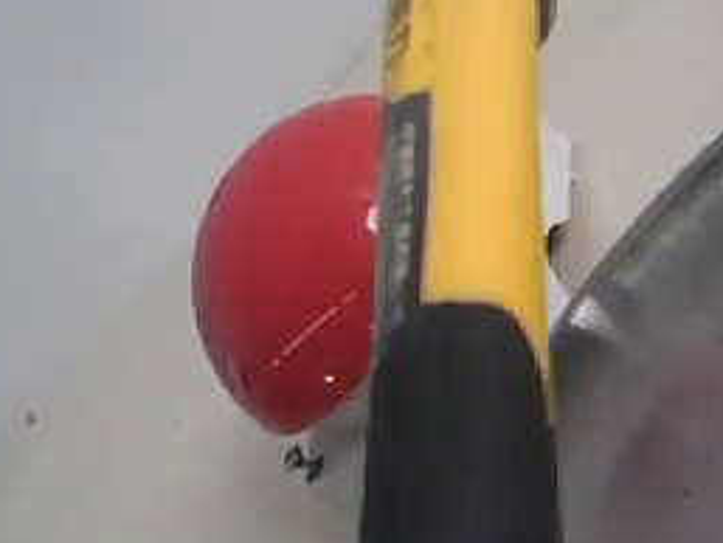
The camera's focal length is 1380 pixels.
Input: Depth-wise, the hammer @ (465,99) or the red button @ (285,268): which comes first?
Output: The hammer
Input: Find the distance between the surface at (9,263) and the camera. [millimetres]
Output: Roughly 661 millimetres
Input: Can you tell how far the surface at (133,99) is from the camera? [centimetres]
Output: Roughly 58.0 centimetres
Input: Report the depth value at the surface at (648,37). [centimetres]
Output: Roughly 37.1 centimetres
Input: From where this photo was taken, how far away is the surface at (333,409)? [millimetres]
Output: Roughly 333 millimetres
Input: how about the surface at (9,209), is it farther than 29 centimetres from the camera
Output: Yes
